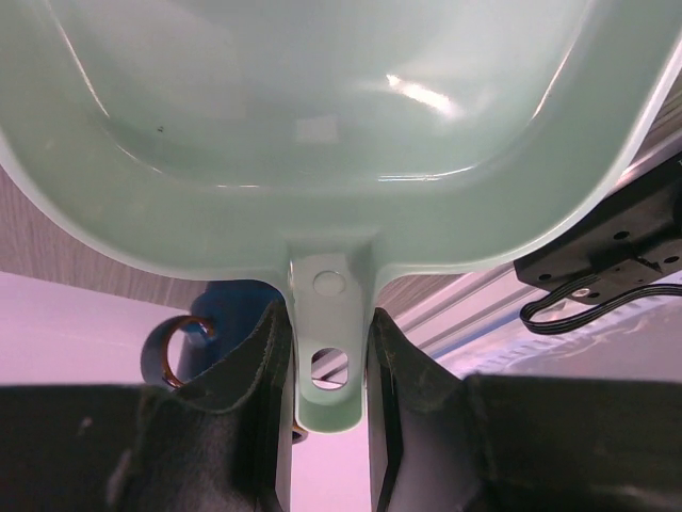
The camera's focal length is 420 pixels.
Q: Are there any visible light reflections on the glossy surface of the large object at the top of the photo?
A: Yes, bright reflections are visible on its glossy surface.
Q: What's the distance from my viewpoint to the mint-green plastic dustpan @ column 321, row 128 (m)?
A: 0.116
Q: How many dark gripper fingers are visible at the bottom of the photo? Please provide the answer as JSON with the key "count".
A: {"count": 2}
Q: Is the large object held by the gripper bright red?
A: No, it is pale mint green.
